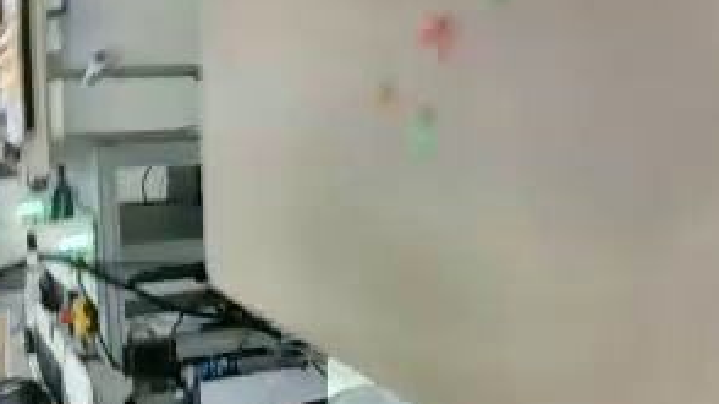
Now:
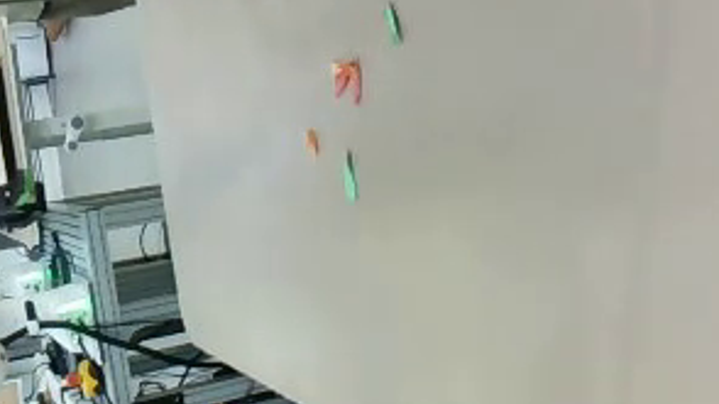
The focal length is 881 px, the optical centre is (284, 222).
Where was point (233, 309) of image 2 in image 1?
[268, 260]
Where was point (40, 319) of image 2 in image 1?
[40, 251]
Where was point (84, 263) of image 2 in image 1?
[90, 199]
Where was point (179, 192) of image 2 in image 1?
[228, 131]
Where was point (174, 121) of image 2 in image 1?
[233, 58]
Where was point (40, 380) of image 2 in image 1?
[28, 314]
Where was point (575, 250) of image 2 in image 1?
[667, 228]
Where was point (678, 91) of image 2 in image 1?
out of view
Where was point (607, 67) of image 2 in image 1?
out of view
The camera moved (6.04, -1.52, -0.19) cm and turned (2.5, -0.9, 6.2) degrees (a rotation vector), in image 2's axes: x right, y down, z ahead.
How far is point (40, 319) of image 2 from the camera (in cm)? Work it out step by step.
In image 1: (40, 251)
Lens distortion: too large to triangulate
Depth ≈ 234.1 cm
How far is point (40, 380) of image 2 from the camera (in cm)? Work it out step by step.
In image 1: (28, 314)
Lens distortion: too large to triangulate
Depth ≈ 319.0 cm
